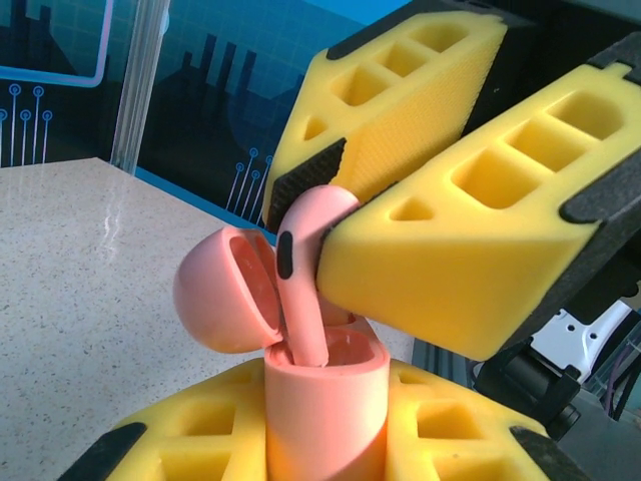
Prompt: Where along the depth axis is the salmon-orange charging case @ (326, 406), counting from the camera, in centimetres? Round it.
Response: Around 6 cm.

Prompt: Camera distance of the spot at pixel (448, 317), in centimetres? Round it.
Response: 7 cm.

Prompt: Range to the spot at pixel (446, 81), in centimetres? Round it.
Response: Looks like 8 cm.

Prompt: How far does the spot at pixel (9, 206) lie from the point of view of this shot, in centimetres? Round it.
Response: It's about 53 cm away.

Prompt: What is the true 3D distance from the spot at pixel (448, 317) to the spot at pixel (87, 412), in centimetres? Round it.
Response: That's roughly 36 cm.

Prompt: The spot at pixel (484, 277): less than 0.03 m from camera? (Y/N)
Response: N

